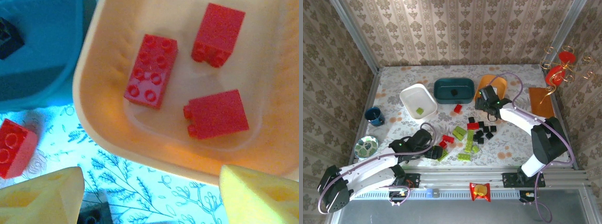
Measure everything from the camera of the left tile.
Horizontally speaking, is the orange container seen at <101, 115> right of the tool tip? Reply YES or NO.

NO

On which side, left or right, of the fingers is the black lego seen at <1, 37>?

Left

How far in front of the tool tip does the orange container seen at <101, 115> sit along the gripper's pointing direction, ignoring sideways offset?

6.5 centimeters

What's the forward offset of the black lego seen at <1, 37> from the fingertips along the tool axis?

15.2 centimeters

